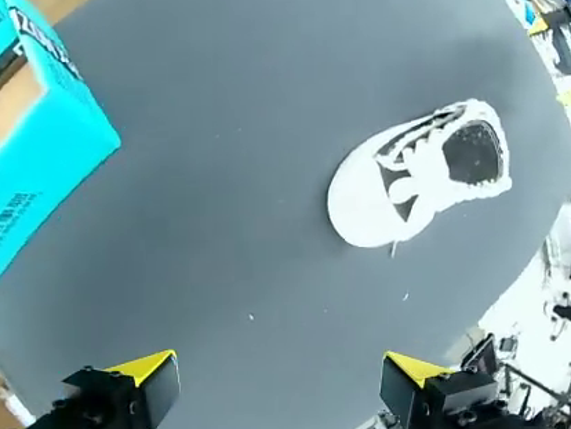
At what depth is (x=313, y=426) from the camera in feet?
0.984

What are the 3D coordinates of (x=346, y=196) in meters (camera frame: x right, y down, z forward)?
(0.056, -0.017, 0.266)

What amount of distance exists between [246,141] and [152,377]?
0.793 feet

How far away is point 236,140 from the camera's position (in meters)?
0.283

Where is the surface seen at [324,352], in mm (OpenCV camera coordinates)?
(45, 154, 300)

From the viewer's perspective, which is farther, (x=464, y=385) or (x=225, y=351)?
(x=225, y=351)

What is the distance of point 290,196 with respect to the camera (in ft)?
0.960

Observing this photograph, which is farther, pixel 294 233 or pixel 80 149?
pixel 294 233

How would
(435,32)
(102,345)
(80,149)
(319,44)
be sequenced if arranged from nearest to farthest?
(80,149) < (102,345) < (319,44) < (435,32)

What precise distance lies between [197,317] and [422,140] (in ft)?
0.916

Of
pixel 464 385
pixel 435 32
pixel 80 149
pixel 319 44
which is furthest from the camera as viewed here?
pixel 435 32

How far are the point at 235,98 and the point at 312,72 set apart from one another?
90mm

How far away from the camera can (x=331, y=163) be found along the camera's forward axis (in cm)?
30.0

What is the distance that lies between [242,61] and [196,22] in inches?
3.17

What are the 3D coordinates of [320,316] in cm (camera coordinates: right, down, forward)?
(3.8, 10.9, 29.9)

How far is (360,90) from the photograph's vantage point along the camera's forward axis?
0.306 metres

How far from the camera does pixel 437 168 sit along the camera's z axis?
0.229 meters

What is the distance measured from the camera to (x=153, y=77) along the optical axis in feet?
0.876

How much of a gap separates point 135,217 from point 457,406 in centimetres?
29.2

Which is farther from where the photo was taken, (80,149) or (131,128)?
(131,128)

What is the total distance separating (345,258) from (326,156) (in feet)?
0.359

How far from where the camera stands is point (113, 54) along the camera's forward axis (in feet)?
0.844

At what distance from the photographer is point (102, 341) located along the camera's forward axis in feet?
0.839
